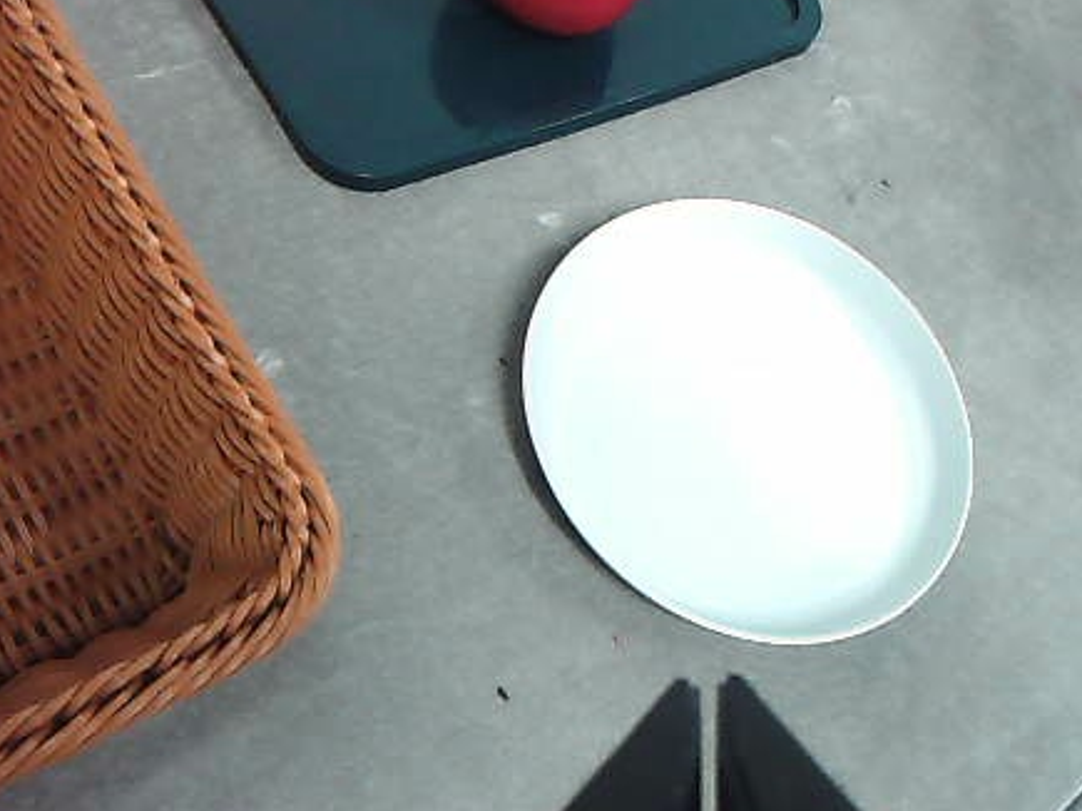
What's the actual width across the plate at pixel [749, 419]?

18.8 cm.

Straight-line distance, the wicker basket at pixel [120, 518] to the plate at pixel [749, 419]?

22.3 cm.

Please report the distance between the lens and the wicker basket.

34.3 cm.

